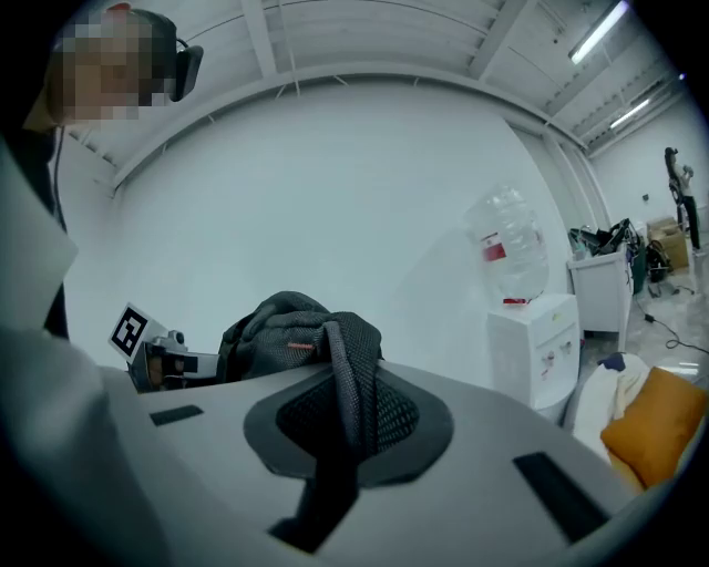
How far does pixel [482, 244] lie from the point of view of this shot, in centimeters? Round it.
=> 61 cm.
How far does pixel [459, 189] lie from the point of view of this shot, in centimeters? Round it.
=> 80 cm.
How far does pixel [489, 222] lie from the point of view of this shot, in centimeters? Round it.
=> 55 cm.
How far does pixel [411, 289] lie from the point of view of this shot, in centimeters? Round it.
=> 73 cm.
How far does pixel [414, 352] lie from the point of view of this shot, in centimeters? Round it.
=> 70 cm.
